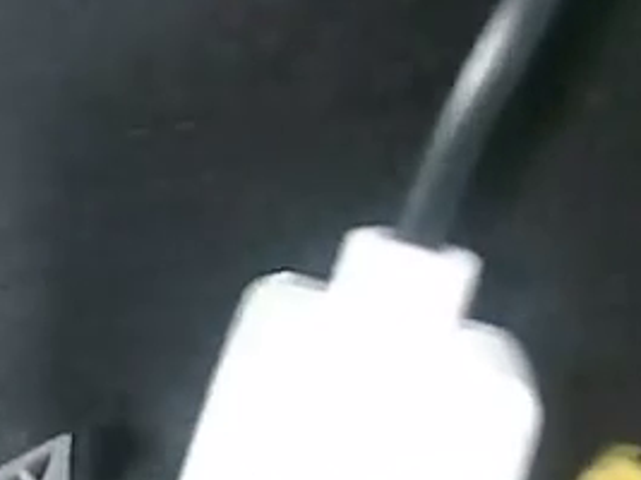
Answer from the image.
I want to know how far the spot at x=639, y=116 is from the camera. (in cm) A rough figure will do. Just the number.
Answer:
11
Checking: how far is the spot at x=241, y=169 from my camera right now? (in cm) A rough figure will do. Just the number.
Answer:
11
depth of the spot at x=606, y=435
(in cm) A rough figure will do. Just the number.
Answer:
11
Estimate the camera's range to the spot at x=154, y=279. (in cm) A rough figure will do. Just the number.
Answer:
11
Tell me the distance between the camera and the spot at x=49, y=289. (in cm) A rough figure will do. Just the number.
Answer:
11
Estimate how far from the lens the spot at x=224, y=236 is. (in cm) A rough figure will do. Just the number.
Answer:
11
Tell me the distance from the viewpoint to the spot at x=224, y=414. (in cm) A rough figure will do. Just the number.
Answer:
10
